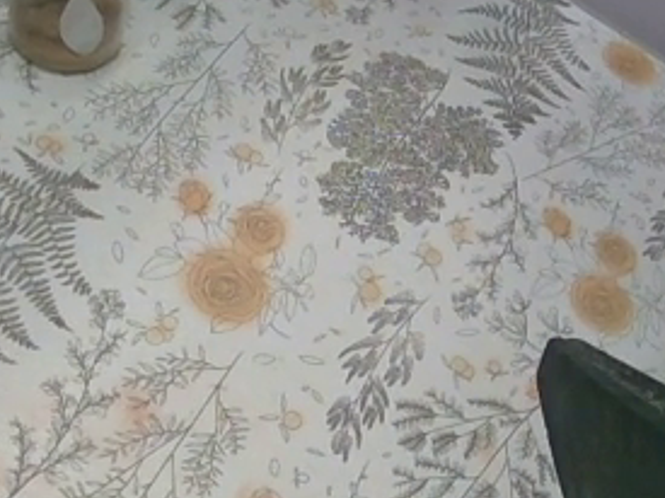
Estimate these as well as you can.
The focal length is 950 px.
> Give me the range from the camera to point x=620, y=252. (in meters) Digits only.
0.579
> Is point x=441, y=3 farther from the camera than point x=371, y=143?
Yes
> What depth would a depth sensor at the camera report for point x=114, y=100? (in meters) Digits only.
0.521
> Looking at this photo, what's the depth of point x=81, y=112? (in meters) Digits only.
0.510
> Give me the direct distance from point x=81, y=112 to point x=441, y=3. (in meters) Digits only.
0.273
